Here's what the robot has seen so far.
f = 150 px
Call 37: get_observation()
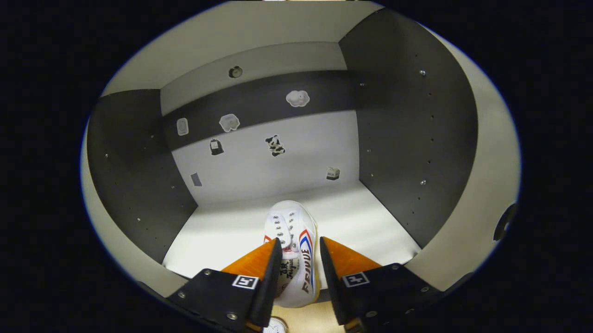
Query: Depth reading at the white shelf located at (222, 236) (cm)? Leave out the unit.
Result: 25.7
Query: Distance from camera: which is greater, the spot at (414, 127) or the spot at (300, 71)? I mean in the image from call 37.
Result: spot at (300, 71)
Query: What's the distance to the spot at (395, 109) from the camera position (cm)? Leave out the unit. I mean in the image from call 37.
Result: 15.6
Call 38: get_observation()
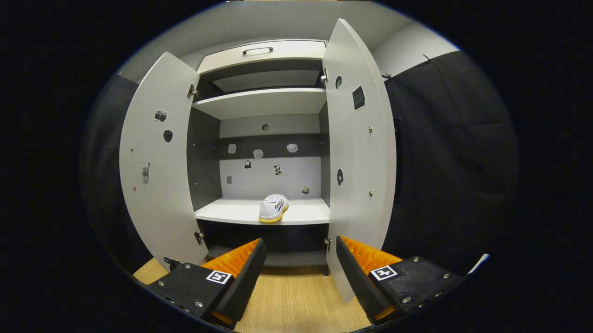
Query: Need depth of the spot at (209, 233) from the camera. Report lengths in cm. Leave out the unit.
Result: 48.8
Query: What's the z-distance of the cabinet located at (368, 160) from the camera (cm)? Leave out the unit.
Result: 19.0
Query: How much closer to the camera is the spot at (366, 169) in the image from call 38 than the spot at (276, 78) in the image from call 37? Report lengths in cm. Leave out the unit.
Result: 5.0
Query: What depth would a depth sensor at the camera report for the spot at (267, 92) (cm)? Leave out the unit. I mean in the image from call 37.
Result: 26.5
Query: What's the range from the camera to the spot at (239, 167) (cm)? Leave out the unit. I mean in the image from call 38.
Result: 65.5
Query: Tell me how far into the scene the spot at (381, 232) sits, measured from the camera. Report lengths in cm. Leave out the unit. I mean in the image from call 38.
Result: 15.1
